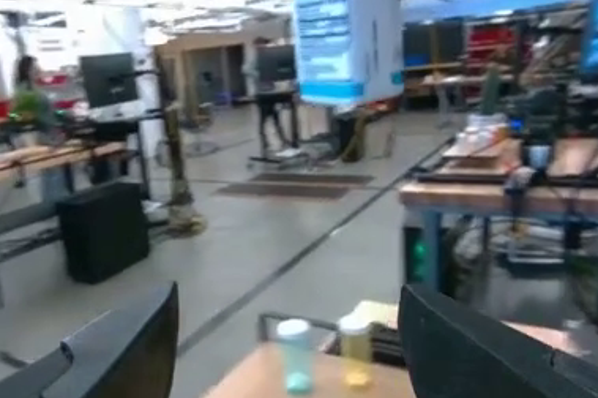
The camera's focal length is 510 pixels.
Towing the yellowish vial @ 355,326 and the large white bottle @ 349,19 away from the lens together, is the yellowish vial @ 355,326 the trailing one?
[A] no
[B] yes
A
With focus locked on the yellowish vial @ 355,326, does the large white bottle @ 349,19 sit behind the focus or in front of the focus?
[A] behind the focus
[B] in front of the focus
B
